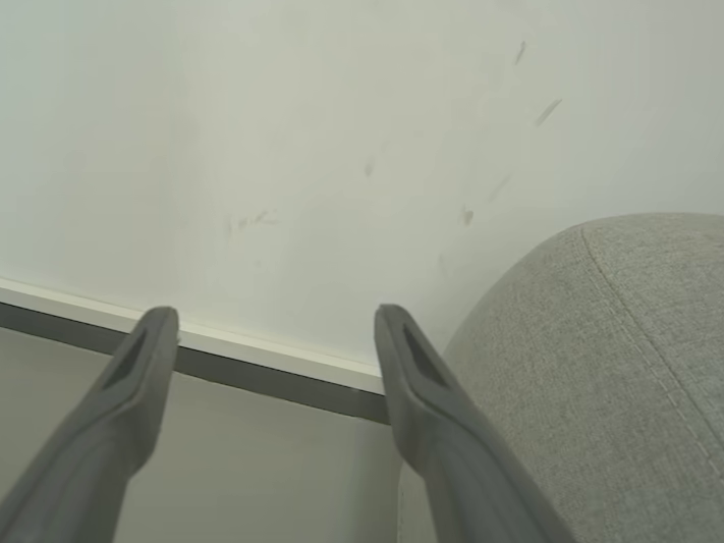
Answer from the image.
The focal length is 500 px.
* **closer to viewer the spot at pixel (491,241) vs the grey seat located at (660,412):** the grey seat located at (660,412)
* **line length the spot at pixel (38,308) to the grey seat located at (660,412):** 572 millimetres
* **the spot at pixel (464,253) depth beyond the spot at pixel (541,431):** 256 millimetres
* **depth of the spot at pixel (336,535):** 423 millimetres
